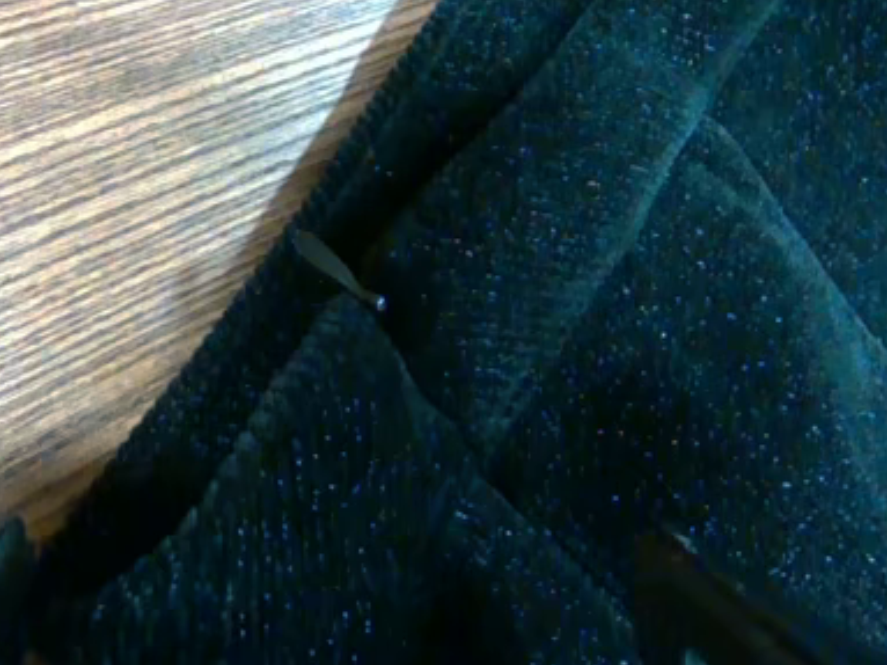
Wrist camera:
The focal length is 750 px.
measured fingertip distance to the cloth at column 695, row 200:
0.110 metres
